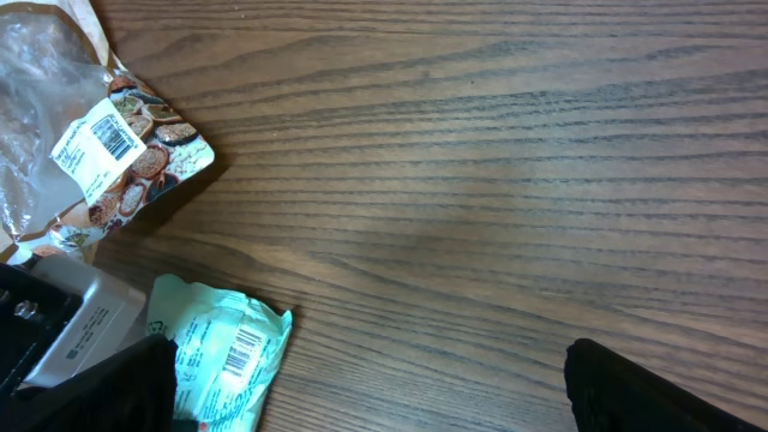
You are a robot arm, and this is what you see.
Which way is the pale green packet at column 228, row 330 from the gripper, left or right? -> Left.
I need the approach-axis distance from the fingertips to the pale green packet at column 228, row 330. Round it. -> Roughly 9 centimetres.
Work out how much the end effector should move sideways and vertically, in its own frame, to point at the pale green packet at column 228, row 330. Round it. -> 8 centimetres to the left, 7 centimetres down.
